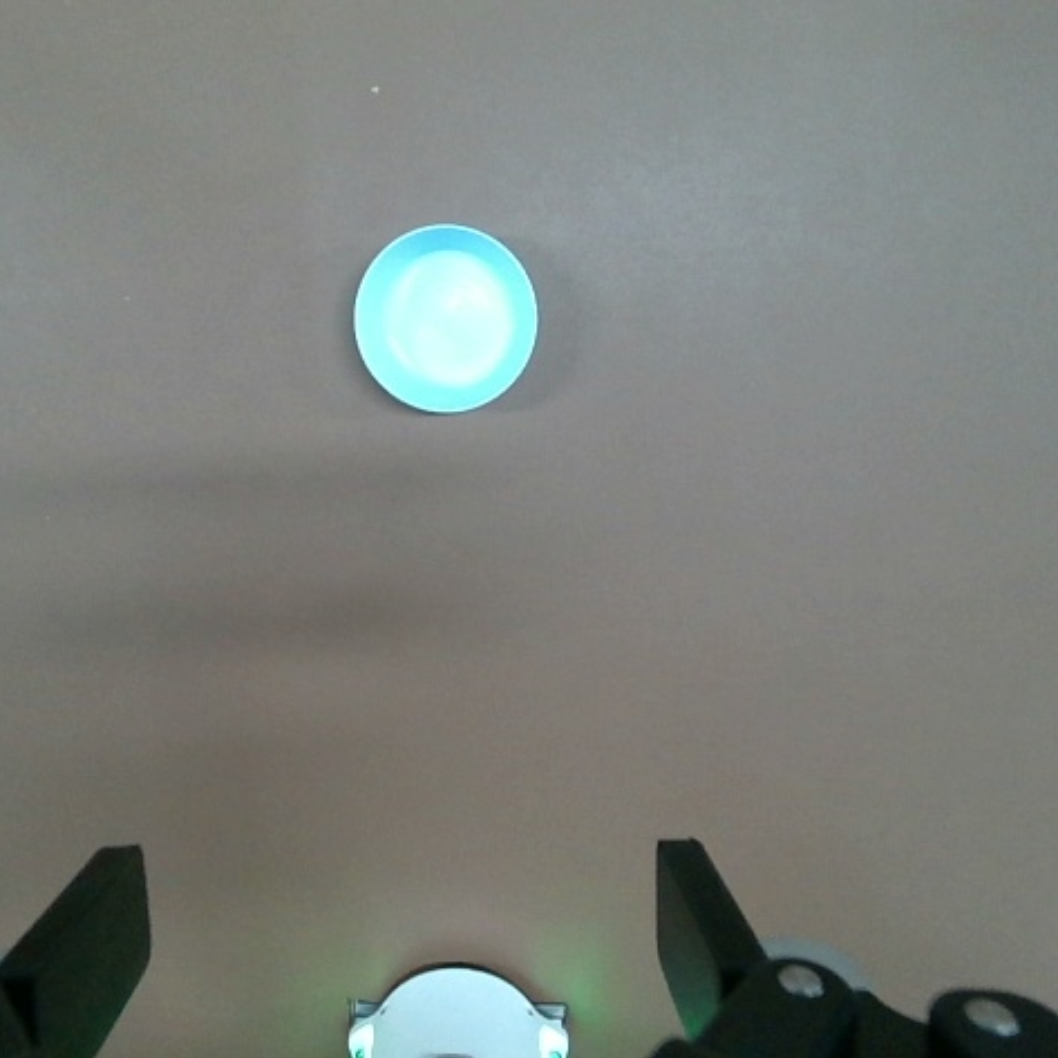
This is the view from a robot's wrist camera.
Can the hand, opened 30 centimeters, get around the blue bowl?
yes
